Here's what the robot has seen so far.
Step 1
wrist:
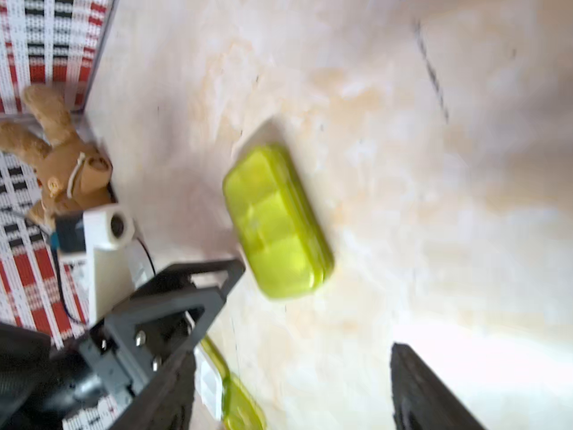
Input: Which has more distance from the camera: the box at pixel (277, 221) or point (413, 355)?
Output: That would be the box at pixel (277, 221).
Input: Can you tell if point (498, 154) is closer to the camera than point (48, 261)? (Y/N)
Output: Y
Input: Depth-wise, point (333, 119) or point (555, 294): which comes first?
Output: Point (555, 294) is closer to the camera.
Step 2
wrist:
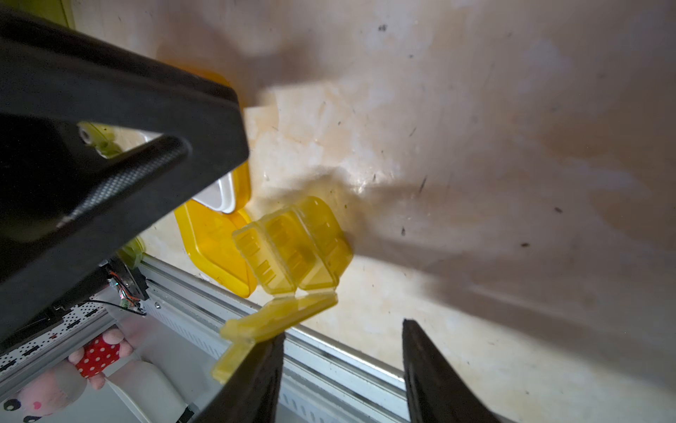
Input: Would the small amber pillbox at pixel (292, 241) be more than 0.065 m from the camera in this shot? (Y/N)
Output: Y
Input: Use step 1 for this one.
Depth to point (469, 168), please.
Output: Around 0.128 m.
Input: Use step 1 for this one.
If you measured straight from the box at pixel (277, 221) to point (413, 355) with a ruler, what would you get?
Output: 0.130 m or so.
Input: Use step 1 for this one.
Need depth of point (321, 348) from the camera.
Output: Looks like 0.233 m.
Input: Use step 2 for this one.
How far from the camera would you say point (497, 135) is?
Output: 0.073 m from the camera.
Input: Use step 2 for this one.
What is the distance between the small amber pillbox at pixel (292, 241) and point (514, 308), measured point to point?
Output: Around 0.095 m, point to point.
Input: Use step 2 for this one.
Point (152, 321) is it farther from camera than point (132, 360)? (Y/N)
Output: N
